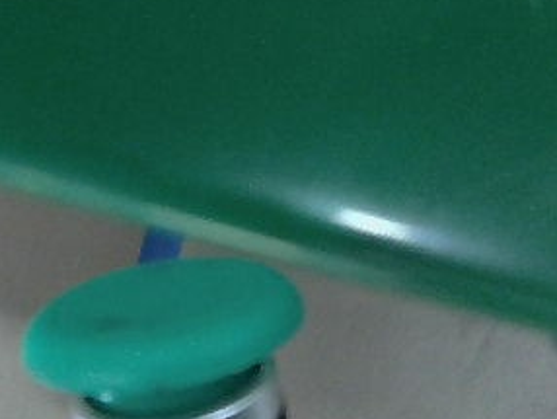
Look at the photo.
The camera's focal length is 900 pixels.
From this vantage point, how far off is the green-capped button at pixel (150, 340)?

Roughly 11.5 cm.

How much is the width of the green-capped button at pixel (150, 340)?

Something like 3.8 cm.

